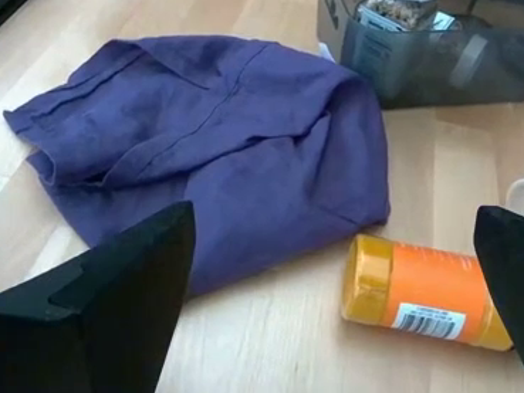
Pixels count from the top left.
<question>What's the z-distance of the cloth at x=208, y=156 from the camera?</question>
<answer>about 30.8 cm</answer>
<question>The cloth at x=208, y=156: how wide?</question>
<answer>about 22.8 cm</answer>
